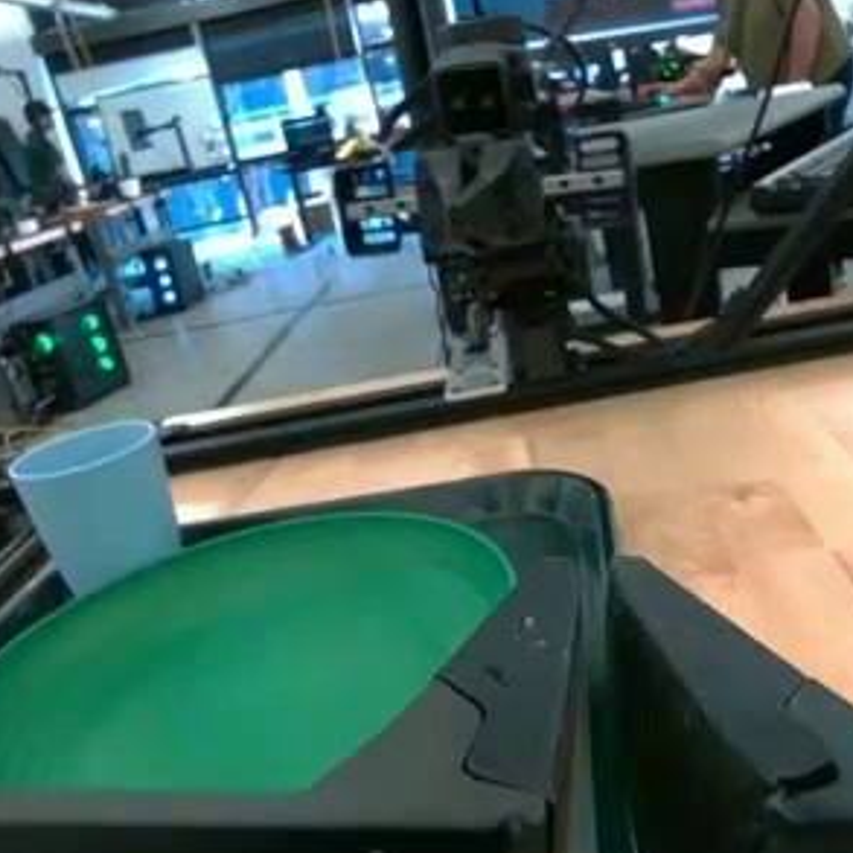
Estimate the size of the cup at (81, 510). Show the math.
Actual size ≈ 7.3 cm
Opposite edges: (35, 532), (164, 472)
Apparent size = √((164 − 35)² + (532 − 472)²) = 142 px
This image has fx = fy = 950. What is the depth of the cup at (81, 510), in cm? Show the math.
Depth = focal length × actual size / apparent size = 950 × 7.3 / 142 = 48.8 cm
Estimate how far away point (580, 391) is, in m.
0.76
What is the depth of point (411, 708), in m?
0.07
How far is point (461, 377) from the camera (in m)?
0.80
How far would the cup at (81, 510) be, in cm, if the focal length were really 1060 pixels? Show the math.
Depth = focal length × actual size / apparent size = 1060 × 7.3 / 142 = 54.5 cm
